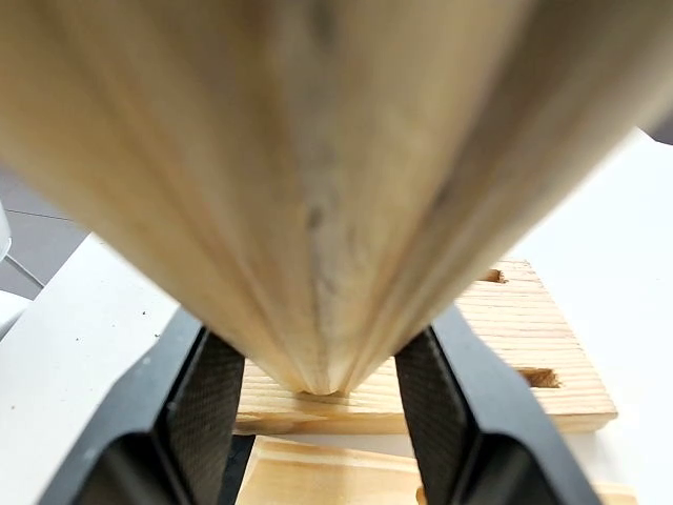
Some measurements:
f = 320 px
Along the viewing direction, how far away is the spot at [153, 123], in mm? Tell me briefly.
=> About 38 mm from the camera.
Along the viewing direction, how far away is the spot at [367, 338], in mm? Tell me briefly.
=> About 72 mm from the camera.
Along the viewing direction, how far away is the spot at [472, 163], in mm? Tell me briefly.
=> About 43 mm from the camera.
Along the viewing direction, how far away is the spot at [47, 184], in mm? Tell me briefly.
=> About 42 mm from the camera.
Along the viewing direction, how far away is the spot at [146, 320], in mm? Tell me briefly.
=> About 212 mm from the camera.
